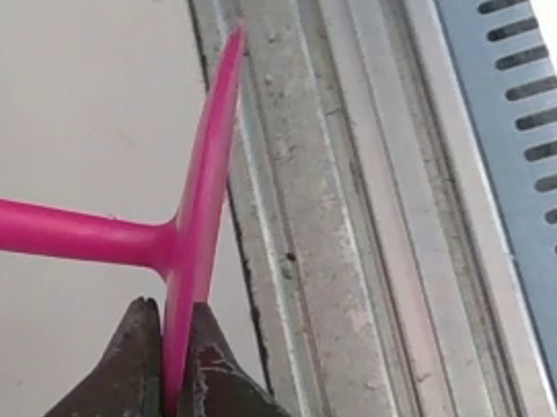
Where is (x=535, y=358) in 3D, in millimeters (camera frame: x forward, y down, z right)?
(265, 48, 81)

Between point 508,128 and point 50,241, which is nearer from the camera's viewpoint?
point 50,241

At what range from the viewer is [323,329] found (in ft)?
0.94

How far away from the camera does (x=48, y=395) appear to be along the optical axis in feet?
1.01

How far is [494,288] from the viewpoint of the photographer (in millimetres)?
272

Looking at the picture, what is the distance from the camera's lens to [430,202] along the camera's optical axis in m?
0.28

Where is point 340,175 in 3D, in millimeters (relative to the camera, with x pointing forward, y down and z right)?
(296, -12, 22)

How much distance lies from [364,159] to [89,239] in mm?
174

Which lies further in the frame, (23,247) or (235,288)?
(235,288)

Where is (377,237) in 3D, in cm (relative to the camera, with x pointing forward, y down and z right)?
(28.7, 1.0, 3.4)

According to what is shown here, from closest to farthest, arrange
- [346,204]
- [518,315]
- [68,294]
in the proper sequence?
[518,315], [346,204], [68,294]

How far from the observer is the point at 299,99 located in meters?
0.31

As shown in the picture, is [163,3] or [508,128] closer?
[508,128]

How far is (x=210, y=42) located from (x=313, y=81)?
0.05m

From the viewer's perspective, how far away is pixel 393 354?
10.91 inches

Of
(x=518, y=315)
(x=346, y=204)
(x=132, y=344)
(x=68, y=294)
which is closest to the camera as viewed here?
(x=132, y=344)

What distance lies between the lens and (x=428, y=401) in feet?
0.89

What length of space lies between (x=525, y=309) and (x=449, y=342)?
0.086 feet

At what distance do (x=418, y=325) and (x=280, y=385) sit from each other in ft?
0.17

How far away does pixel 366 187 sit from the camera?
0.957ft

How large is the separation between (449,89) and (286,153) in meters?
0.06

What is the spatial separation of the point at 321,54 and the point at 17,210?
19.4 centimetres

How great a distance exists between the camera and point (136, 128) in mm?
323
